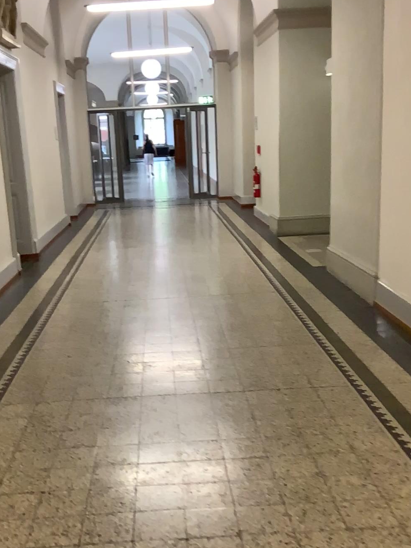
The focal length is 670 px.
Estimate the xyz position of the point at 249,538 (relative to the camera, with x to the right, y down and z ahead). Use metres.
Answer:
(0.16, 0.97, 2.46)

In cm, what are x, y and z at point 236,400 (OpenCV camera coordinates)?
(17, 71, 376)

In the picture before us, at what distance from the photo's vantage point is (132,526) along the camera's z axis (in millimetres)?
2553

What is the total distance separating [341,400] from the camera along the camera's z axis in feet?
12.2

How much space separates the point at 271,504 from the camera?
2.69m

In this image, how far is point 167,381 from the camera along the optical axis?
408cm

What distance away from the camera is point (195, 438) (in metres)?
3.30

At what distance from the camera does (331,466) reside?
2981 millimetres

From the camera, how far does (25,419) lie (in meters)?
3.57

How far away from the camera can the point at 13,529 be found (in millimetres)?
2545

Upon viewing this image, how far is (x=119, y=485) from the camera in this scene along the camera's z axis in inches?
113

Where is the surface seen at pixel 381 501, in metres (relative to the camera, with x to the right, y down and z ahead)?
(0.70, 0.90, 2.69)
